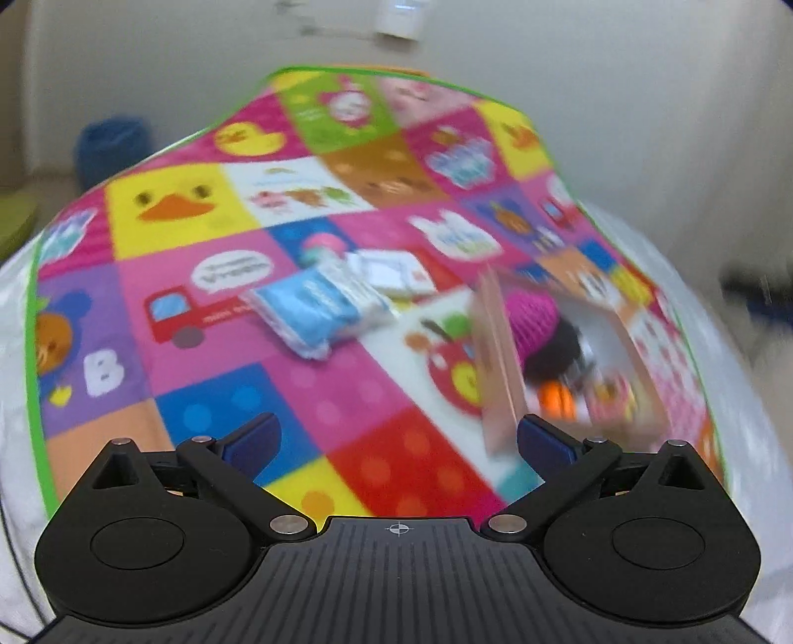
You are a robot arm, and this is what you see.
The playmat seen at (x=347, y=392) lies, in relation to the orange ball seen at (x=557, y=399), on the left side of it in the image.
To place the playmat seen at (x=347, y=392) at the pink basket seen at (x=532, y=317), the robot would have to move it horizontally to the right in the image.
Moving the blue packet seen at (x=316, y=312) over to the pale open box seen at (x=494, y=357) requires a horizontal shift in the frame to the right.
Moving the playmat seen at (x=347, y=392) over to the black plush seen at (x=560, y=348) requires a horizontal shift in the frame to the right.
